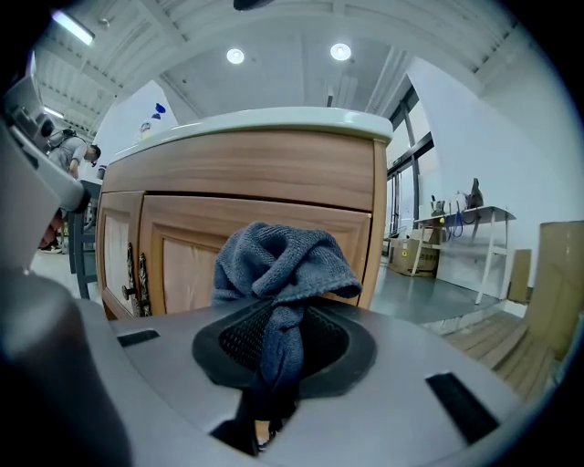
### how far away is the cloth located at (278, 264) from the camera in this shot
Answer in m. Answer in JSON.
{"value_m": 0.093}

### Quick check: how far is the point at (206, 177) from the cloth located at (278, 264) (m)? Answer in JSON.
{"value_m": 0.113}

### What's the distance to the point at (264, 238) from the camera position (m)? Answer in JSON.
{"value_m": 0.100}

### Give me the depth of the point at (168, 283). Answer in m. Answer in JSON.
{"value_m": 0.130}

